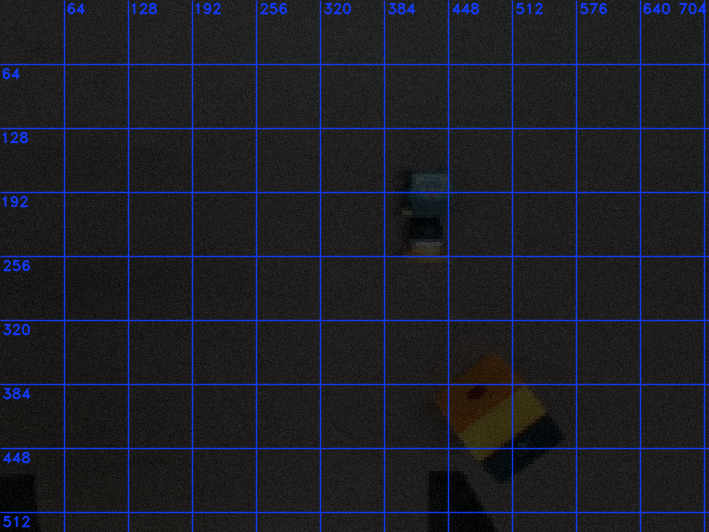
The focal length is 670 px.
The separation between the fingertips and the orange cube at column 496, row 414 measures 45 centimeters.
